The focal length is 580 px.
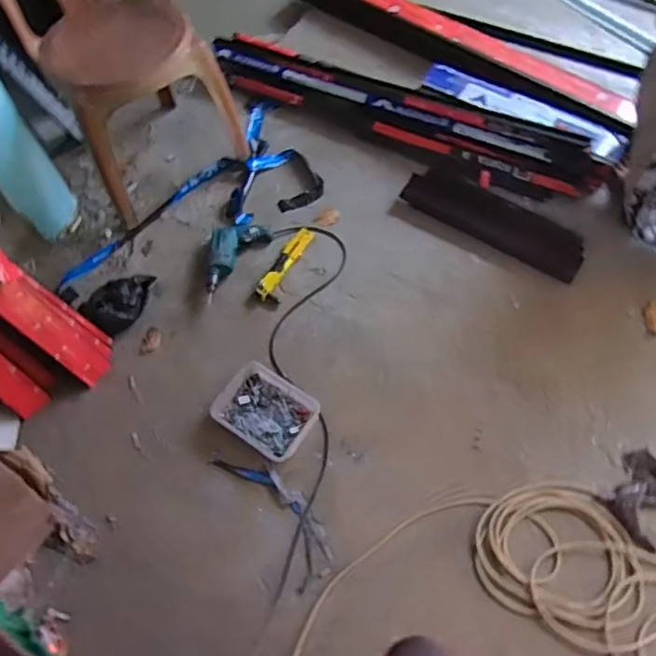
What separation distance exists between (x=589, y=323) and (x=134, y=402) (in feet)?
3.81

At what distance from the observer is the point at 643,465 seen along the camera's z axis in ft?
4.32

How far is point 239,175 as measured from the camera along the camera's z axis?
1.75m

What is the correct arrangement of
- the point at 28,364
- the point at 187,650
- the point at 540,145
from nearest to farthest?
the point at 187,650 < the point at 28,364 < the point at 540,145

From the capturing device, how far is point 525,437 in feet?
4.42

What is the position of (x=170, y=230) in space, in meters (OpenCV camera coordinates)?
(-0.455, -0.280, 1.657)

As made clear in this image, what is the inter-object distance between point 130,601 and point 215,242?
89.6 centimetres

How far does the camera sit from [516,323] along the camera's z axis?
1473 millimetres

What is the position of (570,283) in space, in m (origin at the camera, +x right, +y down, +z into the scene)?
(0.639, -0.117, 1.515)

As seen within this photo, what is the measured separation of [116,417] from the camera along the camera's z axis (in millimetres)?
1400

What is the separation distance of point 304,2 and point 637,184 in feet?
4.35

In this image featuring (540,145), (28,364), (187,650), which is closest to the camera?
(187,650)

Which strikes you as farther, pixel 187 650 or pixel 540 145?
pixel 540 145

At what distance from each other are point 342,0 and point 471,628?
1.96 meters

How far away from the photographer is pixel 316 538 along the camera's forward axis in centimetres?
126.3

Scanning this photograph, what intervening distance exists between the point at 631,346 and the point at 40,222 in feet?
5.24

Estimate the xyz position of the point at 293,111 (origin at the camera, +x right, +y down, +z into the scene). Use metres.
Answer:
(-0.111, -0.706, 1.876)

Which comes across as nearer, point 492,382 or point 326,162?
point 492,382

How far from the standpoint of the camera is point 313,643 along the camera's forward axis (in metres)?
1.17

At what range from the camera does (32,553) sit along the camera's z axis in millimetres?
1200

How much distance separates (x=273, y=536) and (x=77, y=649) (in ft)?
1.45

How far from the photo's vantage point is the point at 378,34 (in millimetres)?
1956

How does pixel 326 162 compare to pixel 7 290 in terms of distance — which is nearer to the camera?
pixel 7 290
